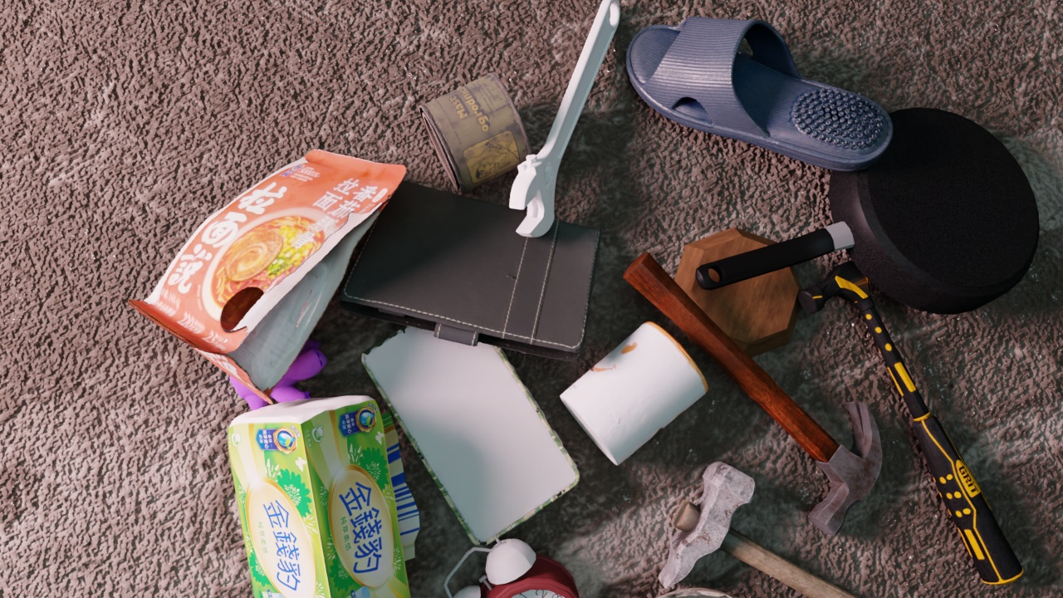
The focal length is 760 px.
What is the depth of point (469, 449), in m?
0.662
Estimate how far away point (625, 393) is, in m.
0.637
